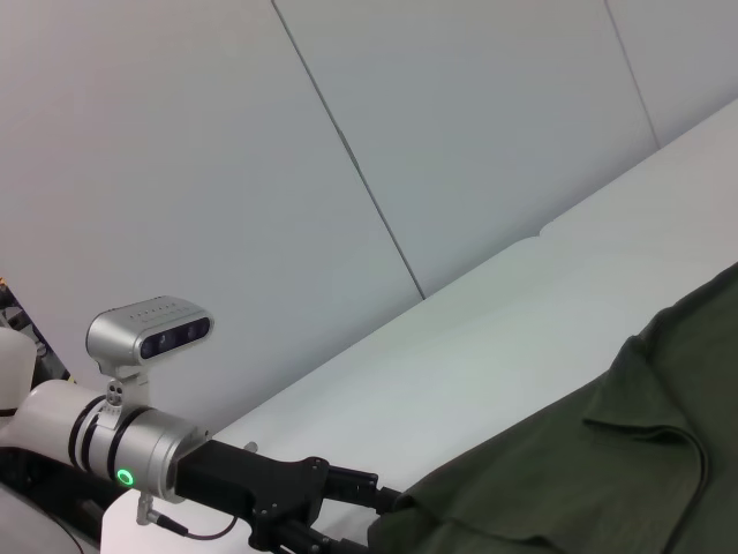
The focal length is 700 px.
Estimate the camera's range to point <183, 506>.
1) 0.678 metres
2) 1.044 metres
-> 1
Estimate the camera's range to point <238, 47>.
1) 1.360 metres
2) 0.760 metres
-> 2
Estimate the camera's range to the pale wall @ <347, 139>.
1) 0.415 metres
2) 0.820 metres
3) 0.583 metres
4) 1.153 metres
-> 2
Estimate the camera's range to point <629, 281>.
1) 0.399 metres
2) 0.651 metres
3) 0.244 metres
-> 2
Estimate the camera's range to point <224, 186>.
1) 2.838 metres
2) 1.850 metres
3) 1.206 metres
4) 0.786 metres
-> 4
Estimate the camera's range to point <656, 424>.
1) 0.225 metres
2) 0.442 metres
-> 2
